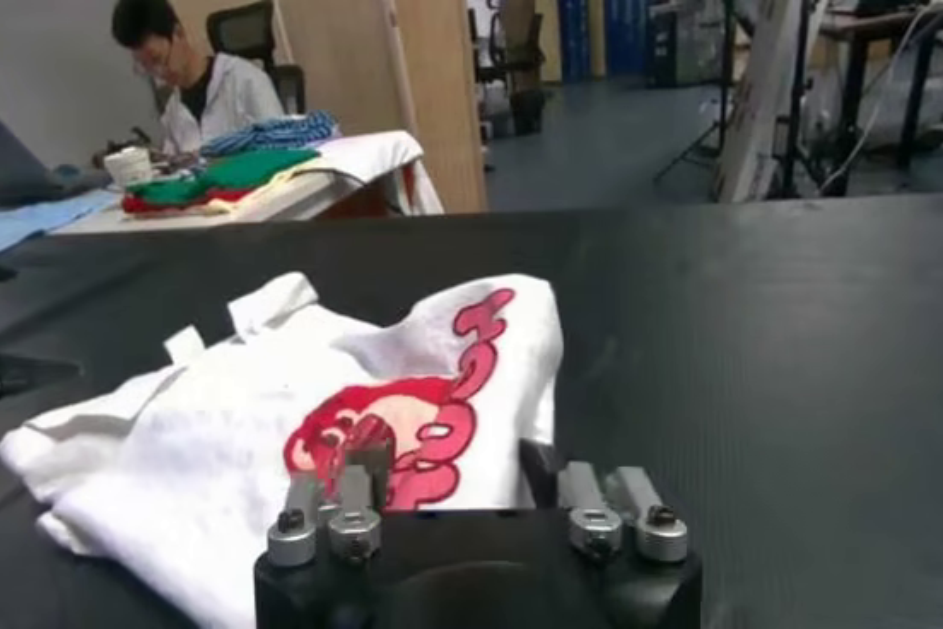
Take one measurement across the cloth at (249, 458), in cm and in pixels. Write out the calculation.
True span ≈ 25.4 cm
Opposite edges: (59, 543), (557, 322)
Apparent span = √((557 − 59)² + (543 − 322)²) = 545 px
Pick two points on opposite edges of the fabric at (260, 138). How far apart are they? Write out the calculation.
True span ≈ 29.6 cm
Opposite edges: (200, 151), (336, 123)
Apparent span = √((336 − 200)² + (151 − 123)²) = 139 px
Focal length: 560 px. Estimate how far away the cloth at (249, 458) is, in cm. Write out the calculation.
Distance = focal length × true span ÷ apparent span = 560 × 25.4 ÷ 545 = 26.1 cm
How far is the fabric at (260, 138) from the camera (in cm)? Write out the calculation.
Distance = focal length × true span ÷ apparent span = 560 × 29.6 ÷ 139 = 119.3 cm
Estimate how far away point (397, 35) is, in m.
2.022
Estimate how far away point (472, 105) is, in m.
2.420
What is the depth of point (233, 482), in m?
0.244
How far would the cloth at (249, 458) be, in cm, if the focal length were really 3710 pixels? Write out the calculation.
Distance = focal length × true span ÷ apparent span = 3710 × 25.4 ÷ 545 = 172.9 cm
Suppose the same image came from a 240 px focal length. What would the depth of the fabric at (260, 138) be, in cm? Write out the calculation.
Distance = focal length × true span ÷ apparent span = 240 × 29.6 ÷ 139 = 51.1 cm
